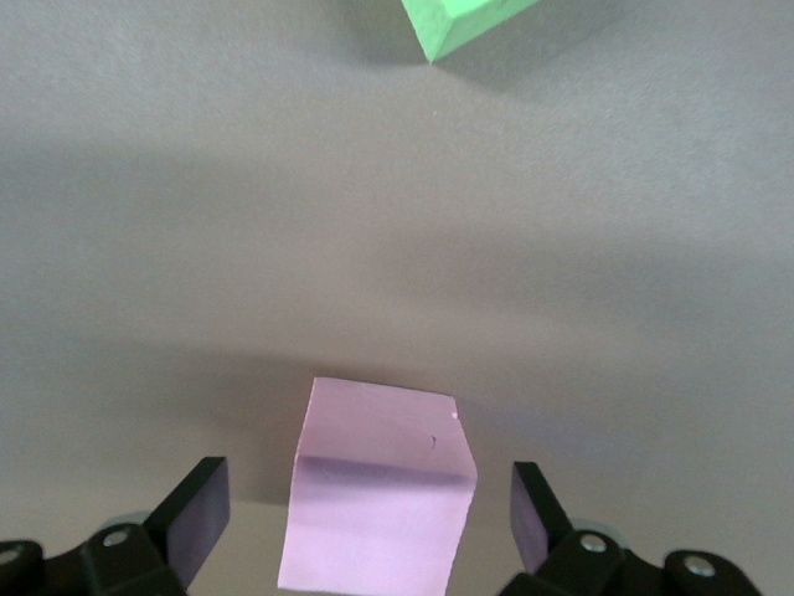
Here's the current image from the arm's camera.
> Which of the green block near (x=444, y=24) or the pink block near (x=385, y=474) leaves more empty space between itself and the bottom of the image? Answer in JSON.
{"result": "the green block"}
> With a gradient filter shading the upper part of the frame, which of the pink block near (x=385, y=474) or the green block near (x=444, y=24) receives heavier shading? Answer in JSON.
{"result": "the green block"}
